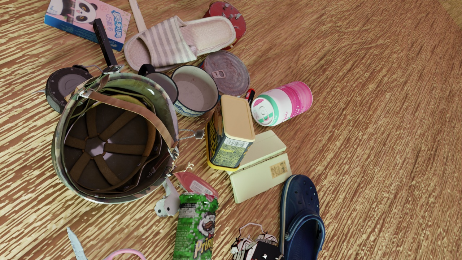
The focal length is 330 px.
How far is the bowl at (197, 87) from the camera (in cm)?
74.0
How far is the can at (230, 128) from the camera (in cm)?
70.6
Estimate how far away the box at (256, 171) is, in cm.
78.0
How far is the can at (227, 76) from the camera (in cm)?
82.4
